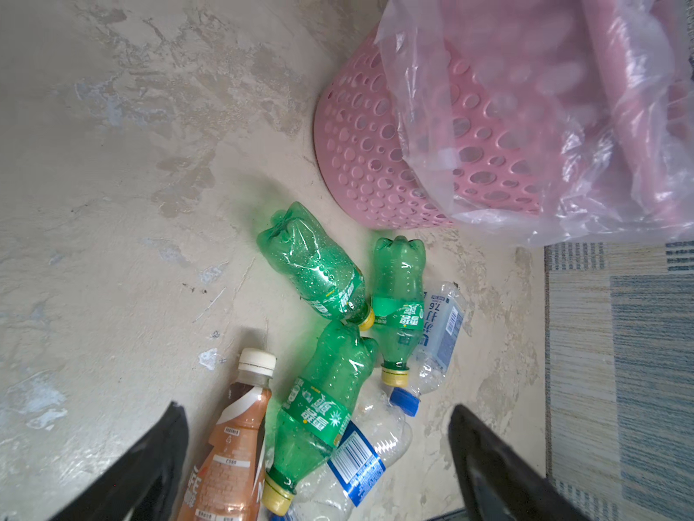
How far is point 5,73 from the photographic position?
179 millimetres

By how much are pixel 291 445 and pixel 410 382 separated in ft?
0.529

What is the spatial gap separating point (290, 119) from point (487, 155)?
0.226 m

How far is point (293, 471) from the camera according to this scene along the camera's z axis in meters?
0.253

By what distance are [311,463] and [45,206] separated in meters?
0.280

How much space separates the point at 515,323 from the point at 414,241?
1.304 feet

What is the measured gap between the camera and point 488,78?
0.161 meters

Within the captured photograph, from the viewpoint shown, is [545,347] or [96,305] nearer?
[96,305]

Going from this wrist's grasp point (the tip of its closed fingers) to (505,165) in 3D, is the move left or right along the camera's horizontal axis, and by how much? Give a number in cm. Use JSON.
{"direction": "right", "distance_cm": 10.0}

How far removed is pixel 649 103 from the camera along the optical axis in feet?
0.438

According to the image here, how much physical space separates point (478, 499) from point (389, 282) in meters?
0.263

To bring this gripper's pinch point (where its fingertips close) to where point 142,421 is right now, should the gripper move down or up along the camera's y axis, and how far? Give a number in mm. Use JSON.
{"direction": "down", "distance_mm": 72}

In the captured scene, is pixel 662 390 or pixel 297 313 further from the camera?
pixel 662 390

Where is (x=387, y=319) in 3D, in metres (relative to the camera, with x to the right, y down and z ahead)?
(0.043, 0.062, 0.338)

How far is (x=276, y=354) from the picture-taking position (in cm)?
29.6

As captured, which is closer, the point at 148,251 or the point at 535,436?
the point at 148,251

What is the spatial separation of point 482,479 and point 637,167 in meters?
0.147

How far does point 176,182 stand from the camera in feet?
0.804

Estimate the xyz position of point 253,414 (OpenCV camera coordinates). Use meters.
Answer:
(-0.078, 0.119, 0.237)

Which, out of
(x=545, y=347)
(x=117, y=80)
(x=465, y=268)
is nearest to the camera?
(x=117, y=80)

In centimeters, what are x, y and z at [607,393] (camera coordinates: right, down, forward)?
(51.5, 24.7, 64.7)

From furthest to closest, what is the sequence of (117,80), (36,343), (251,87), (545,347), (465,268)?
1. (545,347)
2. (465,268)
3. (251,87)
4. (117,80)
5. (36,343)

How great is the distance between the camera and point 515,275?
0.640 m

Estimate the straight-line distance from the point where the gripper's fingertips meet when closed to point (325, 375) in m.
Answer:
0.188

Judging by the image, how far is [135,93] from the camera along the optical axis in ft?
0.750

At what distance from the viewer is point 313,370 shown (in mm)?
282

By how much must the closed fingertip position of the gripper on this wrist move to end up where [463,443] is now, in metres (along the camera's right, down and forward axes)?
(0.046, 0.005, 0.001)
